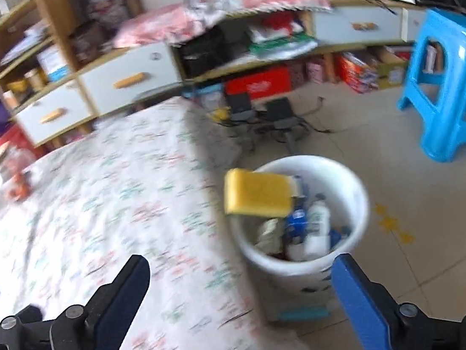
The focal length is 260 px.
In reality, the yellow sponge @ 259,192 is 2.4 inches wide.
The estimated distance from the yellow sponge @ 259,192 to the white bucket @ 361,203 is 5.4 inches.
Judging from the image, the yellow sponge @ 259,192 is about 3.8 inches long.
